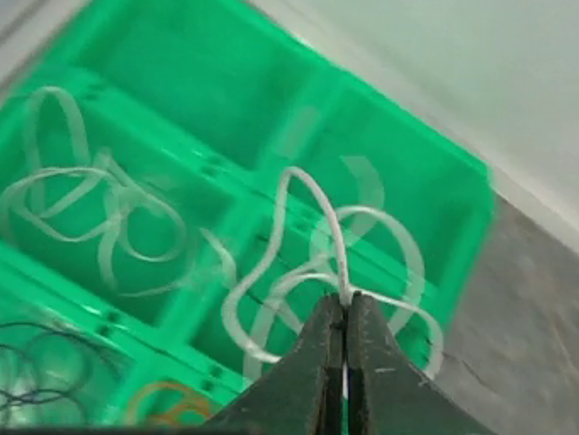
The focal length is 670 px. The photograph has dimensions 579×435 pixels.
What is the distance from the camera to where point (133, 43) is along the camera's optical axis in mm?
546

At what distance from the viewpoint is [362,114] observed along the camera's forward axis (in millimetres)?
517

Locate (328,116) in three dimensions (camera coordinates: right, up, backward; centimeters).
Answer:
(2.9, 7.4, -48.8)

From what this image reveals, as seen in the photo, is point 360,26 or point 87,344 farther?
point 360,26

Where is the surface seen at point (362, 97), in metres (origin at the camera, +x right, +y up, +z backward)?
(0.056, 0.090, -0.501)

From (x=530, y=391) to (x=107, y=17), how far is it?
454 mm

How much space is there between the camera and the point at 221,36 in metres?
0.527

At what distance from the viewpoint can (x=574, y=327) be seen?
58.3 cm

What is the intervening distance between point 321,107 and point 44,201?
20.9cm

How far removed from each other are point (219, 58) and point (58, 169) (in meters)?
0.153

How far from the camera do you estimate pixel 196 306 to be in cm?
42.3

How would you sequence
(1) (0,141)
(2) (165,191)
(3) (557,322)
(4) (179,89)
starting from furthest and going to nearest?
(3) (557,322), (4) (179,89), (2) (165,191), (1) (0,141)

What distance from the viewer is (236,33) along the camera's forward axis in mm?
513

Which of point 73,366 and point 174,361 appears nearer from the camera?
point 174,361

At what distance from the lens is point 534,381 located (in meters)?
0.558

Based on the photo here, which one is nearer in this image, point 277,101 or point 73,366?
point 73,366

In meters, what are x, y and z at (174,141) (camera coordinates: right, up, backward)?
(-0.075, 0.050, -0.451)

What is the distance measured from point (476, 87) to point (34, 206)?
0.361 metres

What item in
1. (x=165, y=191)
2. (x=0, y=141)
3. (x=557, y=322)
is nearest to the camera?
(x=0, y=141)

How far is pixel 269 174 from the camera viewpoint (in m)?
0.461

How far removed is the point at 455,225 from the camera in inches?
21.53

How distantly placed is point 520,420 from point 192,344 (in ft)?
0.934

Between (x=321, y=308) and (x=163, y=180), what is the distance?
0.355 metres
